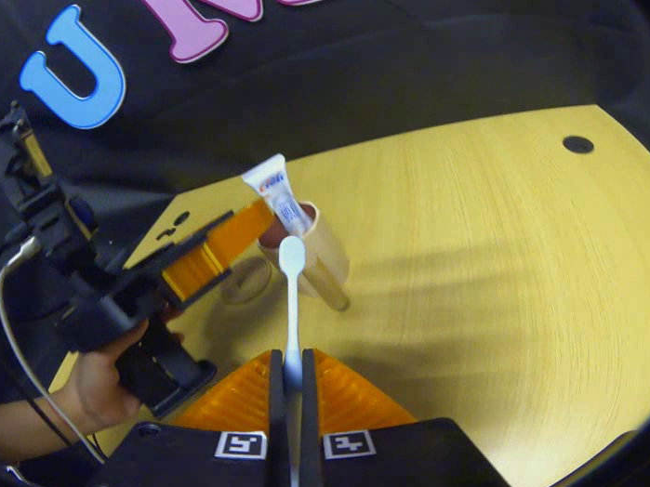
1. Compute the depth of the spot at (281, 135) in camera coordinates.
533 millimeters.
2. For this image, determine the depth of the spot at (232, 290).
414 millimeters.
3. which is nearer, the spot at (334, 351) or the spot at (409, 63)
The spot at (334, 351).
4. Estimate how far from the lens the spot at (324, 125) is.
500 millimeters.
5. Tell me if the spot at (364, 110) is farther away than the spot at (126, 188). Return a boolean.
False
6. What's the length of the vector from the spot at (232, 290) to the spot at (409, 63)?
464 millimeters.
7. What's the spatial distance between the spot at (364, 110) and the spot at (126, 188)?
694 millimeters.
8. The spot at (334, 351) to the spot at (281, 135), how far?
446 millimeters.
